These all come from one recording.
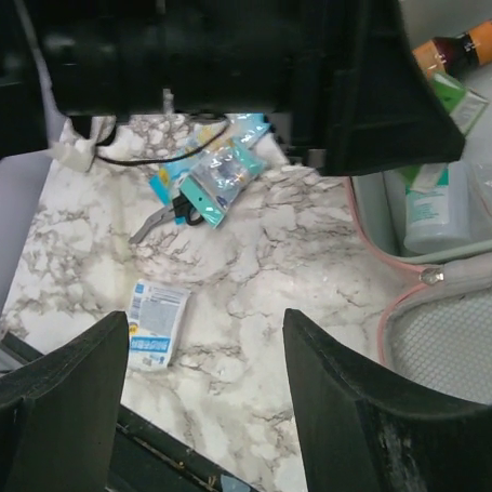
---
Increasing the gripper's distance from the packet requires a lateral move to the right.
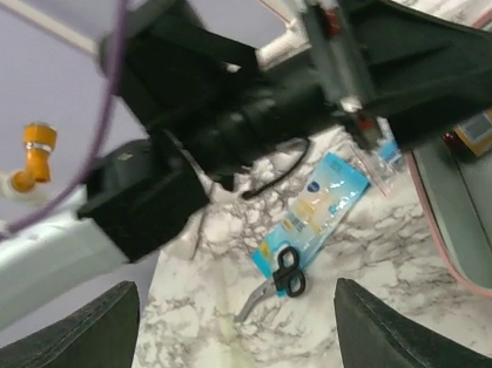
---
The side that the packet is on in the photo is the right.
